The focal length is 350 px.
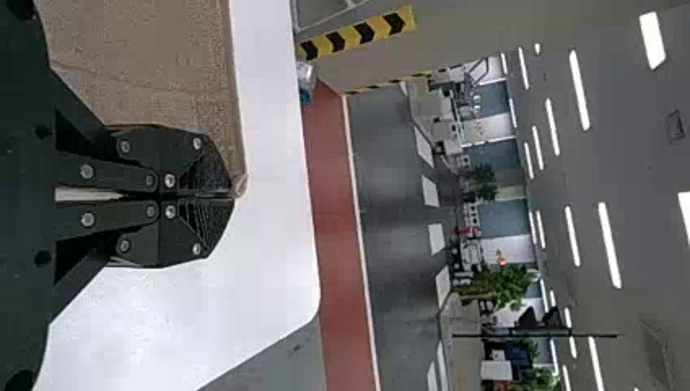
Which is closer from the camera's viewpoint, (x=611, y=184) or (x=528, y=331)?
(x=611, y=184)

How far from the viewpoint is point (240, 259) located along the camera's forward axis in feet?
1.103

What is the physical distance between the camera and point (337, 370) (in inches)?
91.15

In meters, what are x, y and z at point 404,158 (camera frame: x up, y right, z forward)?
(0.540, 0.831, 5.436)

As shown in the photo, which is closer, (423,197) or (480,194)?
(423,197)

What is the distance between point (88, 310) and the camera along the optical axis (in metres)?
0.203

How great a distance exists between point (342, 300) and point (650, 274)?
3907mm

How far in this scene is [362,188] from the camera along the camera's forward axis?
131.28 inches

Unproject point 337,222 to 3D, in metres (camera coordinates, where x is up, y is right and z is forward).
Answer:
(-0.216, -0.096, 2.700)

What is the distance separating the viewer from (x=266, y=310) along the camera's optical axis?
1.177 feet

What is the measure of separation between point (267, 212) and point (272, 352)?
1.495 meters

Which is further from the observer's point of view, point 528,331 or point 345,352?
point 528,331

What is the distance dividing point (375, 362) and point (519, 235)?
34.079ft

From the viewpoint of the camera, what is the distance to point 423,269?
18.036 feet

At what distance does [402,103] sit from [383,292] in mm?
3554

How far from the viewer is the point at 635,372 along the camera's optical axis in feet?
16.372

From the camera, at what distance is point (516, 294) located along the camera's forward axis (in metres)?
8.116

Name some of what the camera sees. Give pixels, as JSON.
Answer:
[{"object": "towel", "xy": [155, 74]}]
